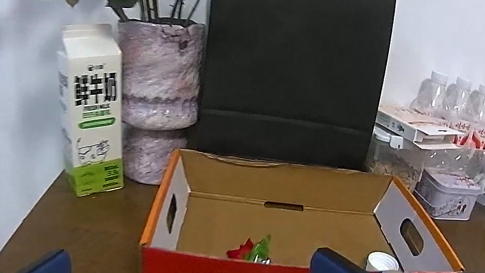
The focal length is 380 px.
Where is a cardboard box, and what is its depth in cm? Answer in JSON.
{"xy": [211, 201], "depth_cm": 53.6}
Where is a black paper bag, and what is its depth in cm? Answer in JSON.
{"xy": [297, 51], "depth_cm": 48.0}
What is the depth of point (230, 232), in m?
0.473
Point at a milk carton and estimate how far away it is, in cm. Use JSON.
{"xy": [90, 64], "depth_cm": 45.5}
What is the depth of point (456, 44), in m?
0.542
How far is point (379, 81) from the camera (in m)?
0.470
